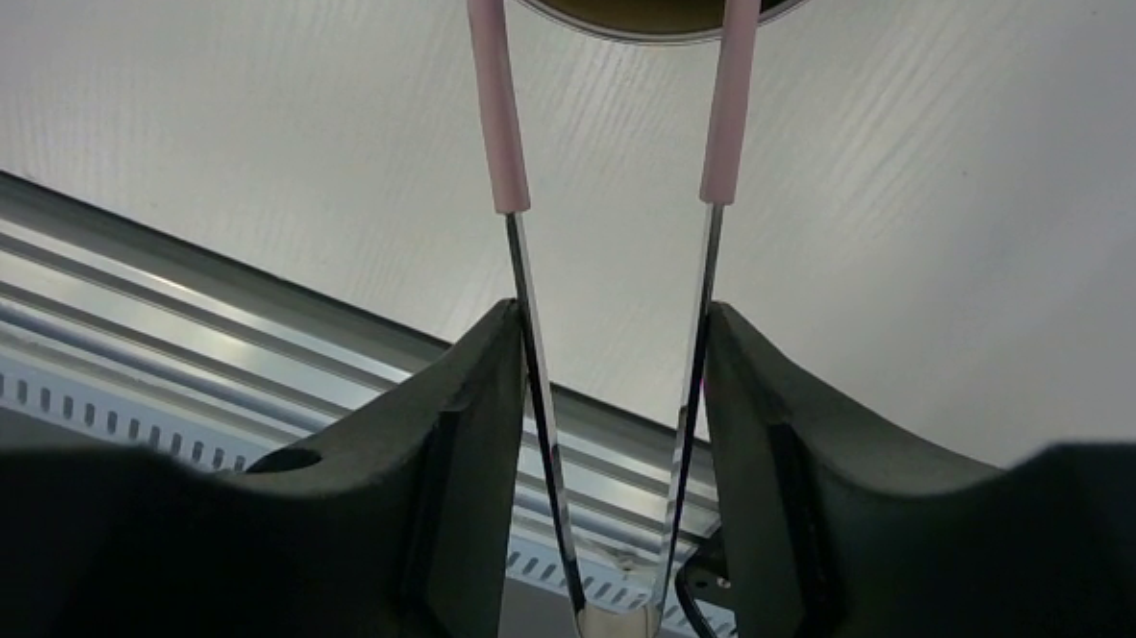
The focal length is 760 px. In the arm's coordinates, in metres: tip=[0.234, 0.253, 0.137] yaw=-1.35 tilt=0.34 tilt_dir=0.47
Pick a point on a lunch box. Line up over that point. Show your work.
Lunch box: at (635, 33)
Going straight down, the gripper lands at: (649, 81)
Offset right in the picture ≈ 0.000 m
Offset up in the picture ≈ 0.035 m
Picture right, in the arm's axes = (cos(yaw), sin(yaw)) = (cos(-1.35), sin(-1.35)) = (0.219, -0.976)
Picture up, in the arm's axes = (-sin(yaw), cos(yaw)) = (0.976, 0.219)
Move = offset right × picture right + offset up × picture up = 0.000 × (0.219, -0.976) + 0.035 × (0.976, 0.219) = (0.034, 0.008) m
New position = tip + move = (0.234, 0.253) + (0.034, 0.008) = (0.268, 0.261) m
Length of the move = √(0.034² + 0.008²) = 0.035 m
Lined up before moving (within 0.02 m)? 0.035 ≥ 0.02, so no
